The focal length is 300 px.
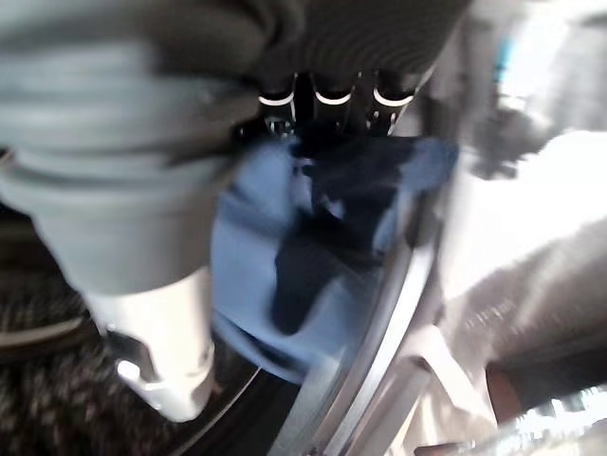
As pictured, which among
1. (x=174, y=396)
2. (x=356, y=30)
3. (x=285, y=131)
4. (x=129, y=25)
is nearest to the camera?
(x=129, y=25)

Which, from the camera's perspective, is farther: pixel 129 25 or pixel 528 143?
pixel 528 143

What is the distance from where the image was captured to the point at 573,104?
0.163 metres

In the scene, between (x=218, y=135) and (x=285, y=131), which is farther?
(x=285, y=131)

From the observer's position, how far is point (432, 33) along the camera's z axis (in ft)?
0.211

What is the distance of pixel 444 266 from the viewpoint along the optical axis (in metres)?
0.193

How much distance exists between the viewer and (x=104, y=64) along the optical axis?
43 mm

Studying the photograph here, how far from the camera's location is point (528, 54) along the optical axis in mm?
161

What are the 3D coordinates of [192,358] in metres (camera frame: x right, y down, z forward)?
(-0.028, 0.033, 0.085)

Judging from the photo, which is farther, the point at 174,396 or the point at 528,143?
the point at 528,143

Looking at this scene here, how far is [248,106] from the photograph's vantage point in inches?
2.40

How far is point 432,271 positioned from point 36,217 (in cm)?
17.6

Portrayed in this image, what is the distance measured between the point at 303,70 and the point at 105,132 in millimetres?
47

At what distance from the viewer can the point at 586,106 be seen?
0.161 metres

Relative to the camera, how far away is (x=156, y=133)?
0.052 metres

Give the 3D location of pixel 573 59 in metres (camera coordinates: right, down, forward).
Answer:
(0.152, -0.098, 0.156)

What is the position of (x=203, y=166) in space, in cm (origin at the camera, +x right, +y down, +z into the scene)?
(-1.7, -1.5, 6.1)

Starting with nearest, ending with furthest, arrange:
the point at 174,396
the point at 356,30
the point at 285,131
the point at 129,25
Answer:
the point at 129,25, the point at 356,30, the point at 174,396, the point at 285,131

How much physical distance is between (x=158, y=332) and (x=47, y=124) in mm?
51

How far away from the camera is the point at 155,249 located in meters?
0.065
